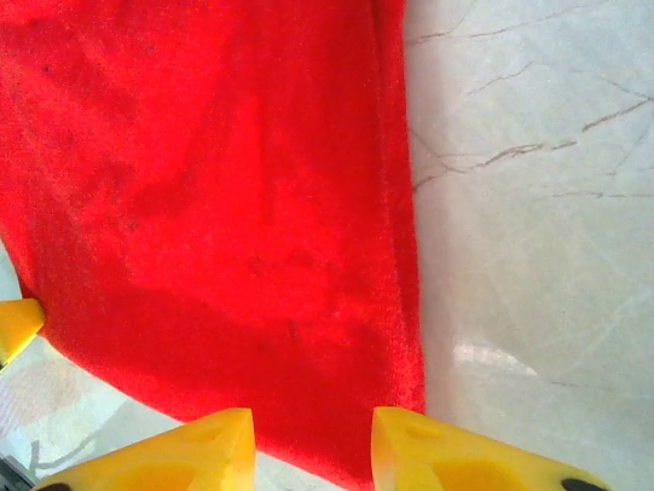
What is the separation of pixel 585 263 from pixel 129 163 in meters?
0.14

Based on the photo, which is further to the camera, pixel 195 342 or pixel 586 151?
pixel 195 342

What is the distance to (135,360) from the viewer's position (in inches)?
7.69

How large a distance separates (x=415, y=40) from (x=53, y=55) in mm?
147

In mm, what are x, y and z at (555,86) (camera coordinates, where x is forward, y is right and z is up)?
(84, 40, 28)

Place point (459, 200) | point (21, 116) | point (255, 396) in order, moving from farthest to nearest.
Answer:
1. point (21, 116)
2. point (255, 396)
3. point (459, 200)

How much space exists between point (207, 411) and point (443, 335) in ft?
0.33

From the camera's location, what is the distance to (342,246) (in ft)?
0.39

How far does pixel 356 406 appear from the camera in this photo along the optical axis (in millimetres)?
131

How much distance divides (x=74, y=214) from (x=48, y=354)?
0.14 metres

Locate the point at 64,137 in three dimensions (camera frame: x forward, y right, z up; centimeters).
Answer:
(18.5, -10.5, 4.3)

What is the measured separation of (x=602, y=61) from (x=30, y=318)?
0.27 meters

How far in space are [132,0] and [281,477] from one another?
6.41 inches

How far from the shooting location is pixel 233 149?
0.13 m

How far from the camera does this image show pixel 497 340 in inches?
4.08

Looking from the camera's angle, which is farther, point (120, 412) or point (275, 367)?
point (120, 412)

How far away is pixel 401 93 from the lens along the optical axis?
100mm

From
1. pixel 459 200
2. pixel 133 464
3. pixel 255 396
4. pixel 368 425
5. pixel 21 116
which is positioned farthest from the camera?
pixel 21 116

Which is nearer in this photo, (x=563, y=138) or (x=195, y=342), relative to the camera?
(x=563, y=138)

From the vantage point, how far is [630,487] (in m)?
0.10

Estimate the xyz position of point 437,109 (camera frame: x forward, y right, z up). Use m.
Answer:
(0.098, 0.022, 0.028)

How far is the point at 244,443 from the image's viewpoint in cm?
8.2

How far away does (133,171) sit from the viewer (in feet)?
0.53
